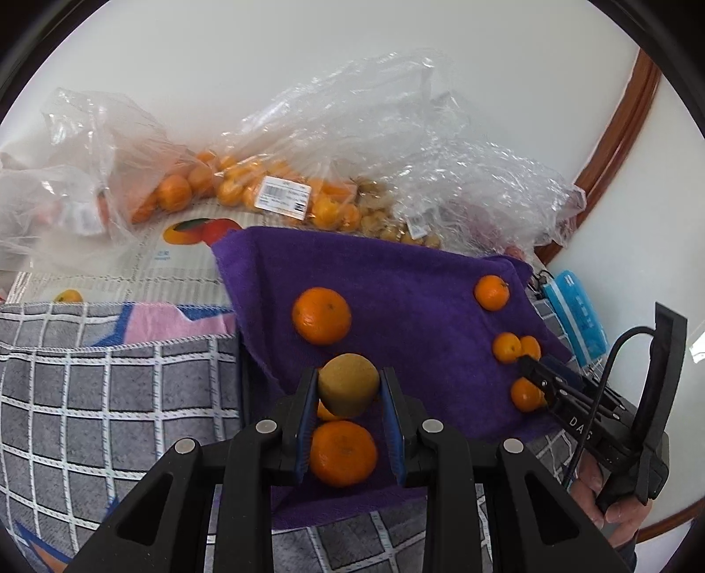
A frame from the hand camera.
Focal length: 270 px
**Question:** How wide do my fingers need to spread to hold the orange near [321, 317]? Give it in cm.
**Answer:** 4.1 centimeters

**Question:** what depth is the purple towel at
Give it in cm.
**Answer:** 24.7 centimeters

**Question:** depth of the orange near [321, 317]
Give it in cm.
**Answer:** 17.9 centimeters

